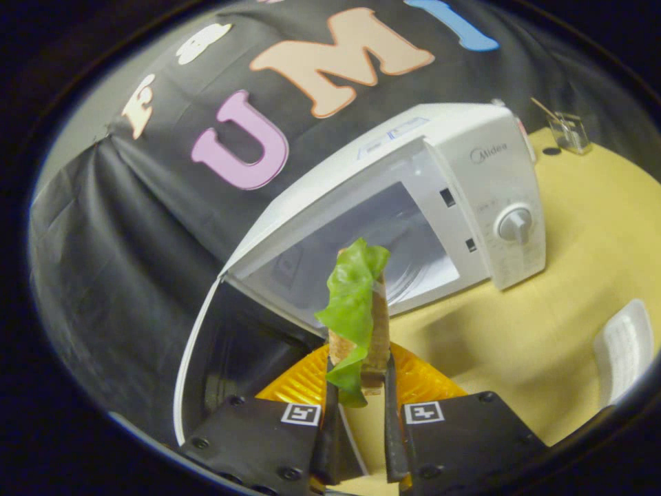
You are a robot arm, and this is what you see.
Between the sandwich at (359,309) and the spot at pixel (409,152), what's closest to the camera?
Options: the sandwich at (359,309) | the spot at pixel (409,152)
the sandwich at (359,309)
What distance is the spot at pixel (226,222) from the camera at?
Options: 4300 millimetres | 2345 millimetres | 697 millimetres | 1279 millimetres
697 millimetres
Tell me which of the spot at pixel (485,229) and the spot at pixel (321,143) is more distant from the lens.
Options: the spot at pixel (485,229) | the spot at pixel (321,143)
the spot at pixel (321,143)
